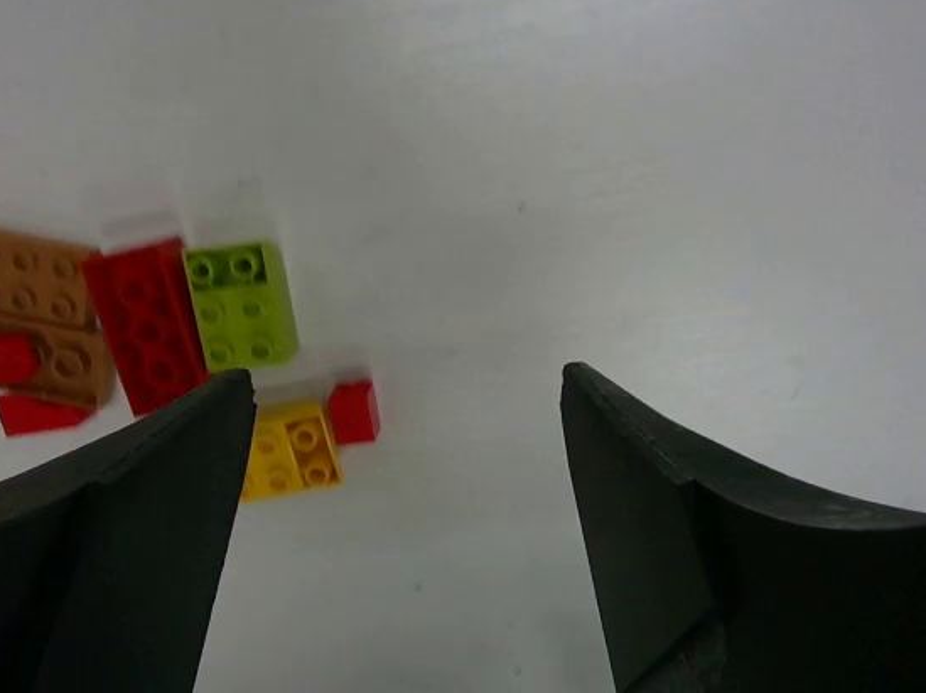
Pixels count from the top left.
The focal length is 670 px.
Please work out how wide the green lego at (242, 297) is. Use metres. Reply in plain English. The width across the green lego at (242, 297) works out to 0.034m.
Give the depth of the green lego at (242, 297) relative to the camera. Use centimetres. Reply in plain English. The estimated depth of the green lego at (242, 297) from the camera is 24.3cm.
